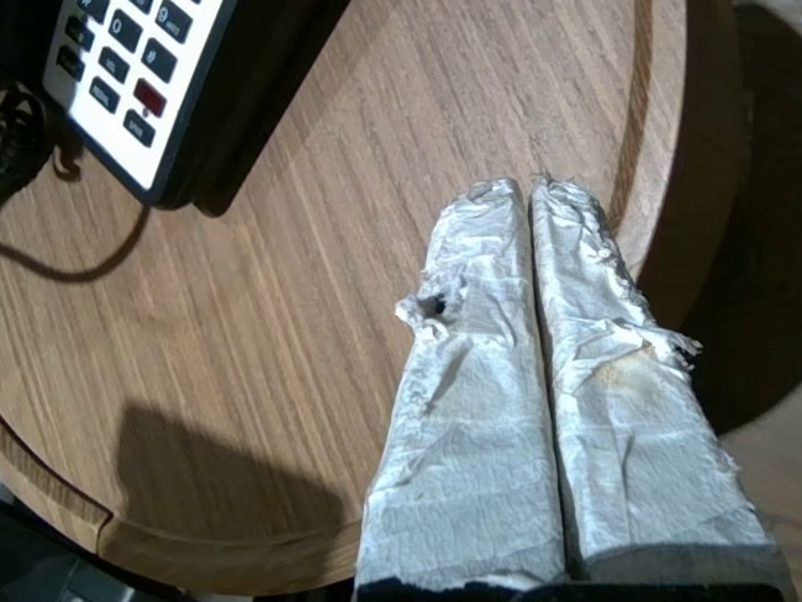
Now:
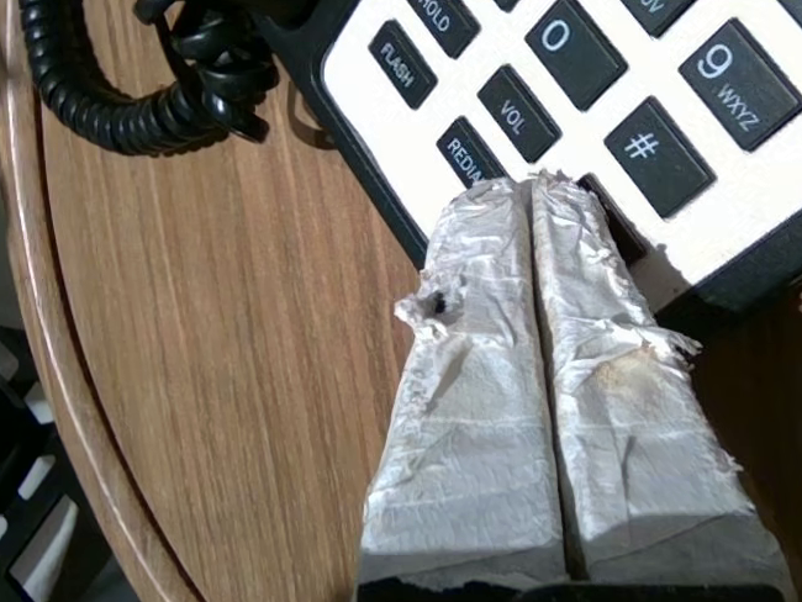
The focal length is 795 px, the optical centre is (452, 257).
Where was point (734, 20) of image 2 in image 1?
[169, 3]
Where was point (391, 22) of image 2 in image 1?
[66, 52]
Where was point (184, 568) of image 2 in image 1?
[31, 458]
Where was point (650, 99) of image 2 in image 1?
[155, 43]
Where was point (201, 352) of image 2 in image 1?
[25, 306]
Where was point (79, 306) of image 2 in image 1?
out of view
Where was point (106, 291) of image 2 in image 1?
out of view
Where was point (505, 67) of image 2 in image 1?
[108, 52]
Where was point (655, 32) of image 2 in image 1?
[150, 17]
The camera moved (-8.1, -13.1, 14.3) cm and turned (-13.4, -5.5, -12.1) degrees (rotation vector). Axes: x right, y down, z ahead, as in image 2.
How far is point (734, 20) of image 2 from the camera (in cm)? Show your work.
Match in image 1: (169, 3)
Lens distortion: small
Without the rotation = (169, 3) rotated by (13.4, 5.5, 12.1) degrees = (309, -264)
Parallax in x = 309 - 734 = -425 px
Pixels from centre = 309 - 452 = -143 px
Depth = (focal length * move right - pixels from centre * move ahead) / parallax = (795 * (-8.1) - (-143) * 14.3) / (-425) = (-6439.5 - (-2044.9)) / (-425) = -4394.6 / (-425) = 10.3 cm
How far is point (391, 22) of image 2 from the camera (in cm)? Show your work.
Match in image 1: (66, 52)
Lens distortion: small
Without the rotation = (66, 52) rotated by (13.4, 5.5, 12.1) degrees = (196, -226)
Parallax in y = -226 - 22 = -248 px
Pixels from centre = -226 - 257 = -483 px
Depth = (focal length * move down - pixels from centre * move ahead) / parallax = (795 * (-13.1) - (-483) * 14.3) / (-248) = (-10414.5 - (-6906.9)) / (-248) = -3507.6 / (-248) = 14.1 cm
